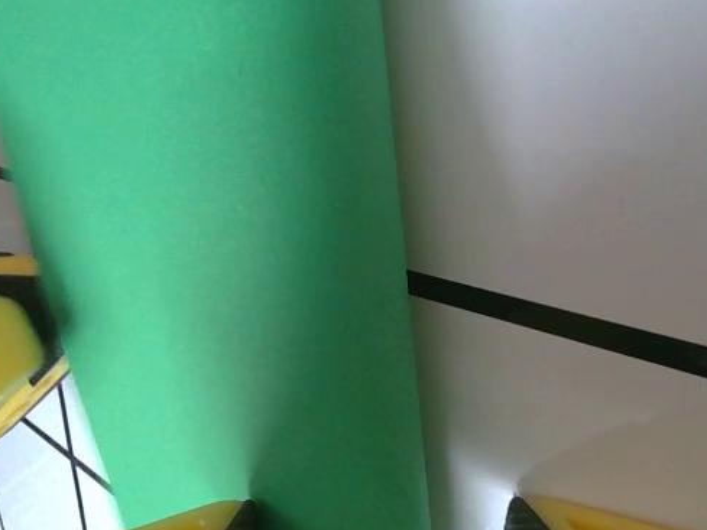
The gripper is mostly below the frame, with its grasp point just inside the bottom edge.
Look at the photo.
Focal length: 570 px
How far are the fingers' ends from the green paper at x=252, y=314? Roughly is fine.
0.04 metres

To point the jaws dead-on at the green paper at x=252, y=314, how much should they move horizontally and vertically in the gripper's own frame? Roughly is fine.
left by 0.02 metres, up by 0.03 metres

